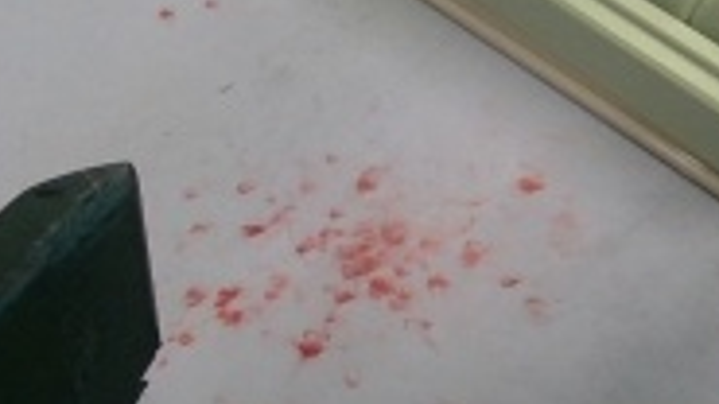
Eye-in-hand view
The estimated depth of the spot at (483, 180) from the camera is 16.0 centimeters.
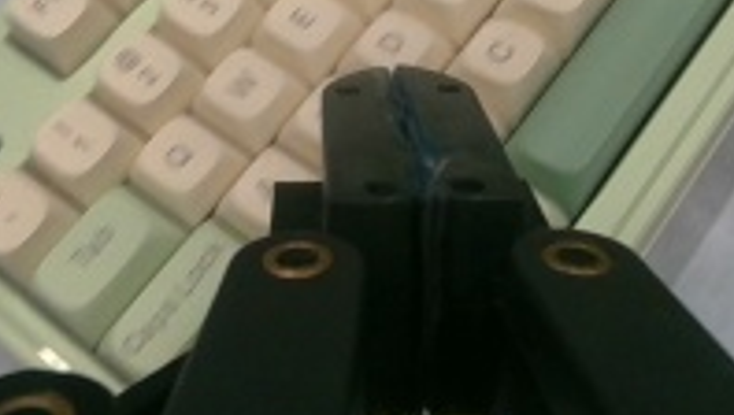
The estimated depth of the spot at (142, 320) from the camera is 14.1 centimeters.
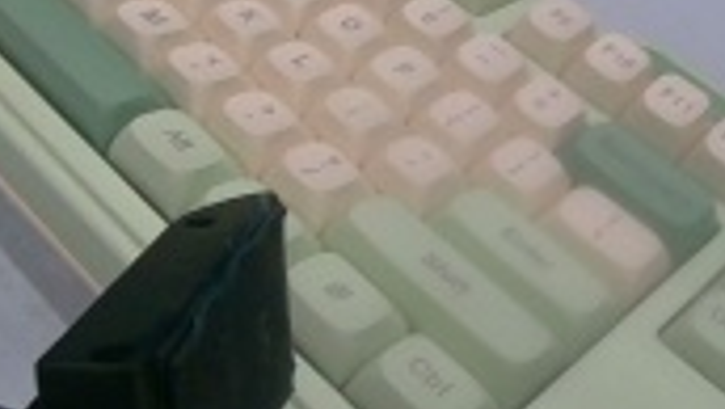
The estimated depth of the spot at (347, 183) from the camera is 18.6 centimeters.
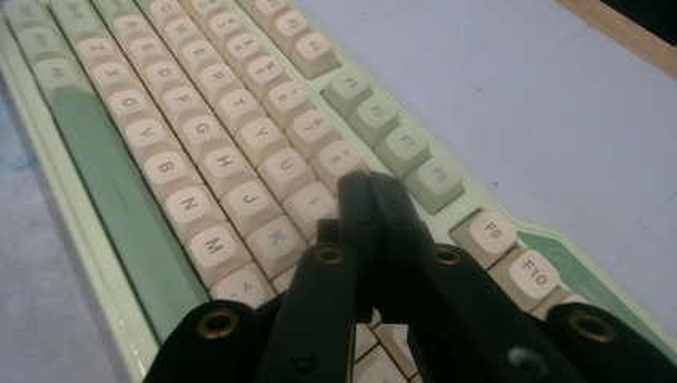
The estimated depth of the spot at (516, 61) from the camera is 24.6 centimeters.
